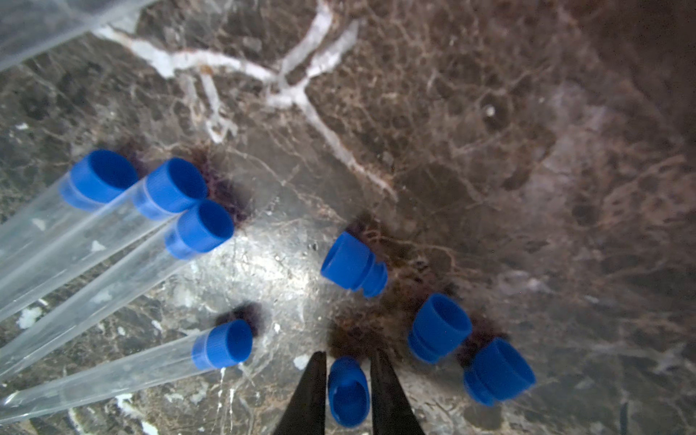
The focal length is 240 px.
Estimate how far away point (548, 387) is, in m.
0.093
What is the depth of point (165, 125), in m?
0.088
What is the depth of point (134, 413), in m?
0.129
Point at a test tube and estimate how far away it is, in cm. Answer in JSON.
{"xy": [204, 227], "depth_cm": 7.9}
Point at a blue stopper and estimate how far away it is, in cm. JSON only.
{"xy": [102, 174], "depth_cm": 8.2}
